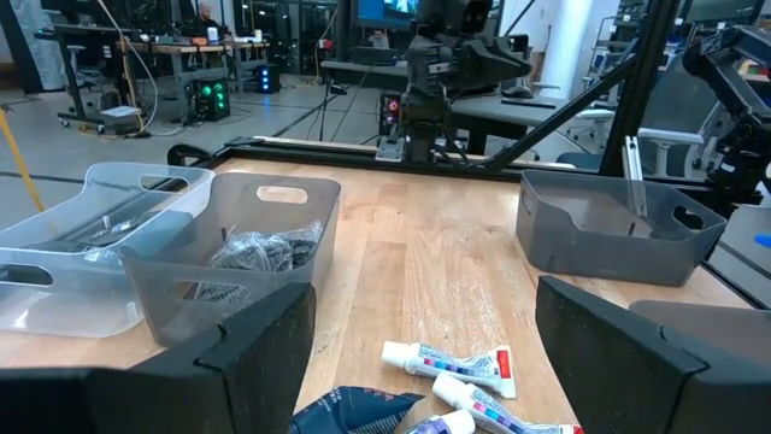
How far do I shift left or right to line up with the pale tubes at [448, 361]? In cm, please. Count right as positive.
=> +3.5
In the gripper's camera frame: up or down to point at the pale tubes at [448, 361]?
=> down
Distance of the pale tubes at [448, 361] from the lens? In cm, please.
=> 29.8
